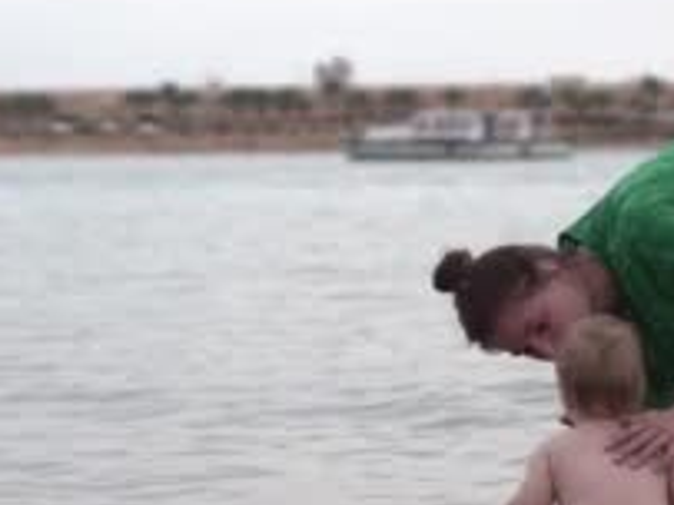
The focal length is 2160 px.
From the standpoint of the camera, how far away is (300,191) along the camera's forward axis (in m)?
62.8

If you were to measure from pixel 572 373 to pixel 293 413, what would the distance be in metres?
6.32

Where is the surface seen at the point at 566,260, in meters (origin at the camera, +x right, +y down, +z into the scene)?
(0.52, 0.02, 4.96)

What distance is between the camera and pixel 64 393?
12.2 metres

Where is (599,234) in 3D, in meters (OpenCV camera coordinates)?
(0.60, -0.04, 5.02)

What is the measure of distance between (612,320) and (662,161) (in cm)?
48

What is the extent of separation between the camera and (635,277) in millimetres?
4964

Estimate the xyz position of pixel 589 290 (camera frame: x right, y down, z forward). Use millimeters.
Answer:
(566, 87, 4937)

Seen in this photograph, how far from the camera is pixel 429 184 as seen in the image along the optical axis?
68810 millimetres

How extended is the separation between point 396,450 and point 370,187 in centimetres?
5564

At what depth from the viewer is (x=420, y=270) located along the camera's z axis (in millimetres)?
24885

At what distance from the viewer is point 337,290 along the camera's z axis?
2135 cm

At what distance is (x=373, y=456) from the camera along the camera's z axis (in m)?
9.53

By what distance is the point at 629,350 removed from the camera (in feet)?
15.9

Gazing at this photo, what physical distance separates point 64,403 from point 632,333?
7.30 m

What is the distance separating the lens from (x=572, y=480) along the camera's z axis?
4856 millimetres
